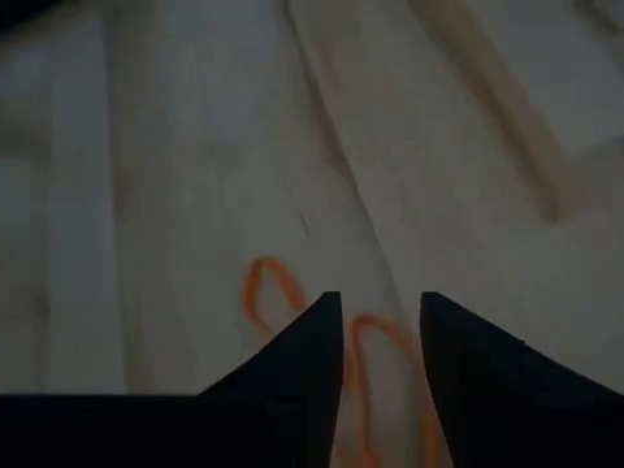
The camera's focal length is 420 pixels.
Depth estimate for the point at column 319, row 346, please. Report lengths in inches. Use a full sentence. Measured from the camera, the point at column 319, row 346 is 2.9 inches away.
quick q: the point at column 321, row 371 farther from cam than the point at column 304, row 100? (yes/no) No.
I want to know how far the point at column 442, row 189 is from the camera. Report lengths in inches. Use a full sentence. The range from the camera to the point at column 442, row 189 is 7.6 inches.
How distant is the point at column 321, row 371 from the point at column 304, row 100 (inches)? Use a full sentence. The point at column 304, row 100 and the point at column 321, row 371 are 7.7 inches apart.
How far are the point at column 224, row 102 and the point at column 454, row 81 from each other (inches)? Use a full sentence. The distance separating the point at column 224, row 102 and the point at column 454, row 81 is roughly 5.2 inches.
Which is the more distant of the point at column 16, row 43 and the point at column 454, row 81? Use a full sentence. Depth comparison of the point at column 16, row 43 and the point at column 454, row 81: the farther is the point at column 16, row 43.
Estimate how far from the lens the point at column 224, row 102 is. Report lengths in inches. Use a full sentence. The range from the camera to the point at column 224, row 102 is 10.2 inches.
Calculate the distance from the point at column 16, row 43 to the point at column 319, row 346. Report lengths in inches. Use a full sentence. The segment joining the point at column 16, row 43 and the point at column 319, row 346 has a length of 16.1 inches.
